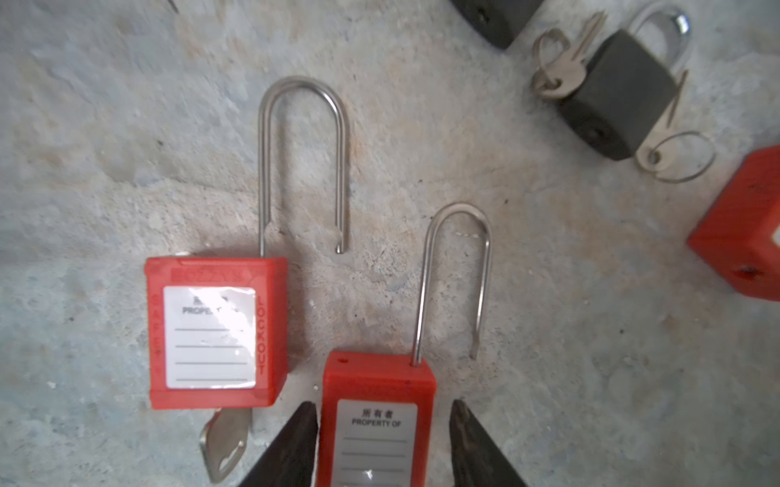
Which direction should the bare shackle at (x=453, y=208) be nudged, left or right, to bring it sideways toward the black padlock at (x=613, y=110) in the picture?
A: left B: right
B
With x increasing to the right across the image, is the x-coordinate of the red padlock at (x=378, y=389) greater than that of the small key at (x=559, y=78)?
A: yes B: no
B
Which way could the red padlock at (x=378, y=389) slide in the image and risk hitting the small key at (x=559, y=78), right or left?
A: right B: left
A
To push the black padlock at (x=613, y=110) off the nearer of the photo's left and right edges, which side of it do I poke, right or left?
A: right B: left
B
